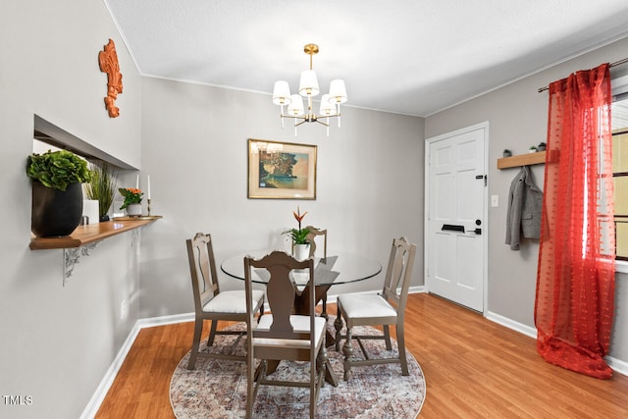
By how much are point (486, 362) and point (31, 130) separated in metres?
3.13

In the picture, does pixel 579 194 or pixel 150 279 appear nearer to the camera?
pixel 579 194

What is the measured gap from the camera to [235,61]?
9.35 ft

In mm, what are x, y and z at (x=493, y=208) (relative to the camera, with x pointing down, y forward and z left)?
(-11, 3457, -1949)

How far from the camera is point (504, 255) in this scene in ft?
10.9

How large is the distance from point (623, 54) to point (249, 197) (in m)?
3.41

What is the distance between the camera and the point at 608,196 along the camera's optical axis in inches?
93.7

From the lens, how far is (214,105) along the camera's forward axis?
3412 mm

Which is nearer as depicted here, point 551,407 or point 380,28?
point 551,407

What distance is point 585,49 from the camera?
8.50 feet

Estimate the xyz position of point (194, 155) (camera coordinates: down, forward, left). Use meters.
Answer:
(-0.57, 3.34, 1.25)

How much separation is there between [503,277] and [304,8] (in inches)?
124

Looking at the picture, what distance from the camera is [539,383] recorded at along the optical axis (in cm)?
221

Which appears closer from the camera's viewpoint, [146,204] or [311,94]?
[311,94]

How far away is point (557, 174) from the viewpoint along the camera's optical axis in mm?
2678

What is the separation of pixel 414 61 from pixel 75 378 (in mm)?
3272

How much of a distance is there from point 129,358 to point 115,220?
43.3 inches

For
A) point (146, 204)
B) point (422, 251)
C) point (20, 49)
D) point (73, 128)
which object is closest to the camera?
point (20, 49)

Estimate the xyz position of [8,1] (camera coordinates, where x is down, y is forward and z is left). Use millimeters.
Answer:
(-665, 1016, 977)

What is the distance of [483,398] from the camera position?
6.66 feet

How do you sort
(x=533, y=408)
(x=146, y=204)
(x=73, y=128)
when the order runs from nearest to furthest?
(x=73, y=128)
(x=533, y=408)
(x=146, y=204)

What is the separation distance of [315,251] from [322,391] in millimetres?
1400

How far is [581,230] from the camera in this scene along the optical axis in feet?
8.13
